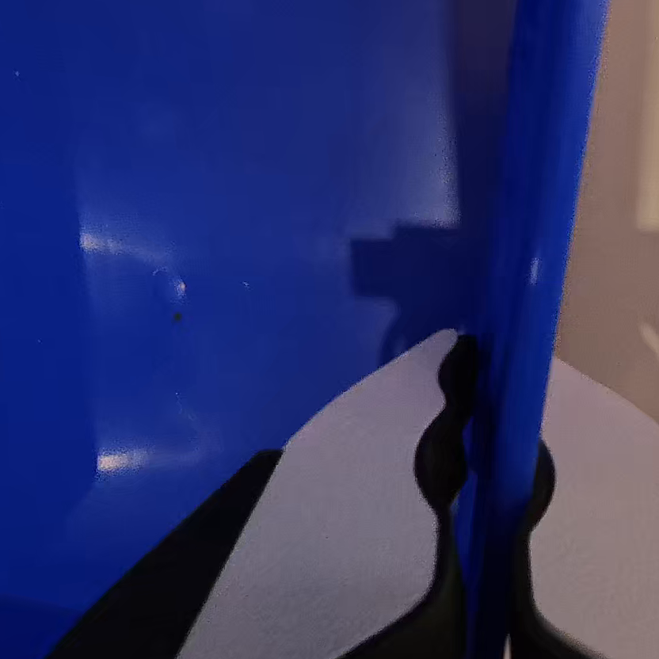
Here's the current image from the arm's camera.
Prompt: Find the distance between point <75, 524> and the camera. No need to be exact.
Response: 24 cm

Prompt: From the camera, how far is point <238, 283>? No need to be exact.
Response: 20 cm

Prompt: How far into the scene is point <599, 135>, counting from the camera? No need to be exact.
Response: 16 cm

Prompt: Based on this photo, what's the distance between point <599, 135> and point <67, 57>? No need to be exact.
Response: 14 cm

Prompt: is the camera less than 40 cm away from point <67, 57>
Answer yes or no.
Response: yes

